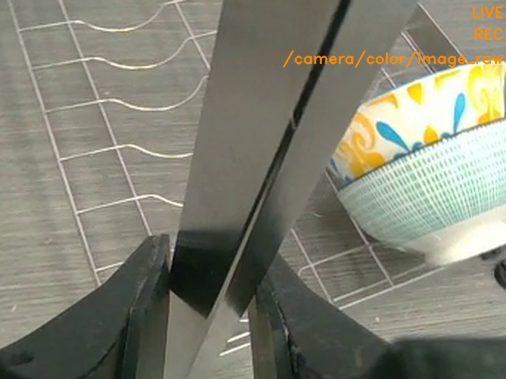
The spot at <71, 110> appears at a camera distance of 42.2 centimeters.
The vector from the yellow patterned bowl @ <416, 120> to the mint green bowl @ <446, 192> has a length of 4.0 centimeters.
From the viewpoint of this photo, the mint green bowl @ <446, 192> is 30.5 centimeters away.
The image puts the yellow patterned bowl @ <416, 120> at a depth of 30.4 centimeters.
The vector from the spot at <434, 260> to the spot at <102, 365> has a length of 29.4 centimeters.
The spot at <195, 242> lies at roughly 11.8 centimeters from the camera.
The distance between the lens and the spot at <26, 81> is 43.0 centimeters.
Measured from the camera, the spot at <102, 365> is 7.0 centimeters away.
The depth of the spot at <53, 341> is 8.0 centimeters.
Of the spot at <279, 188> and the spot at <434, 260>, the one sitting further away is the spot at <434, 260>.
